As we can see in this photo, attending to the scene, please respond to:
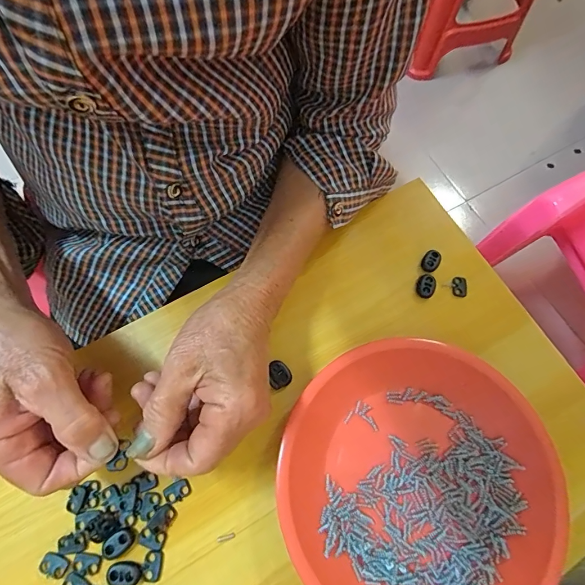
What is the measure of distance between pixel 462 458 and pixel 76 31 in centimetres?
33.9

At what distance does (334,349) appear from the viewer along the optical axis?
309mm

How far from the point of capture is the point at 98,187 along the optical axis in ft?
0.925

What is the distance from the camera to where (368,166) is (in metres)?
0.320

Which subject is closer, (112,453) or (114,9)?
(114,9)

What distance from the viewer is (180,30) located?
0.164 m

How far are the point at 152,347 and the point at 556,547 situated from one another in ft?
1.047

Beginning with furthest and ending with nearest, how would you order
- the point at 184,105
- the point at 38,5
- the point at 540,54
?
the point at 540,54
the point at 184,105
the point at 38,5

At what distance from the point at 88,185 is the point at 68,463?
0.192 m

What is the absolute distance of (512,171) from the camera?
1.154 metres

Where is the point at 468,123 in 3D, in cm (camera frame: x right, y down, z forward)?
(58.0, -55.8, 124.7)

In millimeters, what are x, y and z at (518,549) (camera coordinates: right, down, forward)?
(154, 174, 257)

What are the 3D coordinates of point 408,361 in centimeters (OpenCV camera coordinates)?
(9.2, 5.4, 29.8)

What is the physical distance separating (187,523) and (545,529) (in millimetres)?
246

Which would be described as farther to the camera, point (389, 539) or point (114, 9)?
point (389, 539)

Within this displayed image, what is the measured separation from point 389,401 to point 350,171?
189mm

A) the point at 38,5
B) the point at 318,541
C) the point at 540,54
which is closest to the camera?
the point at 38,5

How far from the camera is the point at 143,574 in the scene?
0.255 meters

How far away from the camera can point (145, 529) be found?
0.266 metres

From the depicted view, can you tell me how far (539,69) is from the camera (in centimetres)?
111.7

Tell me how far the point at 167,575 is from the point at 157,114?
294mm

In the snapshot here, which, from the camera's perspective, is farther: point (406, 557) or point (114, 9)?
point (406, 557)

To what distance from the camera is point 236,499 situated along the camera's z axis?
0.902ft
